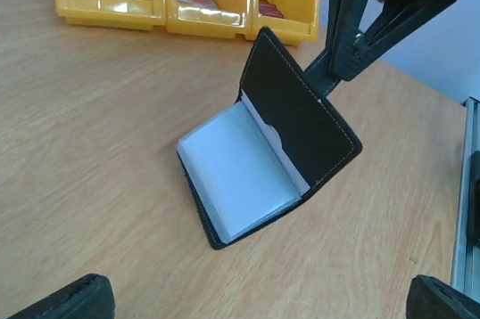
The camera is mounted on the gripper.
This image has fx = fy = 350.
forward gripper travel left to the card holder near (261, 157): 0.18 m
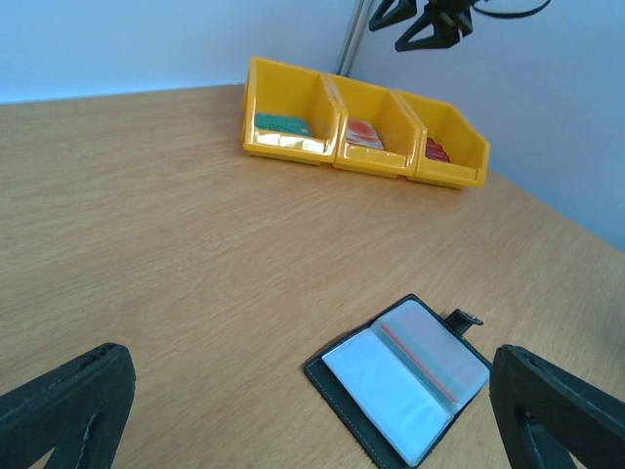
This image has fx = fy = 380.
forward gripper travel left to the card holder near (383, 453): 0.10 m
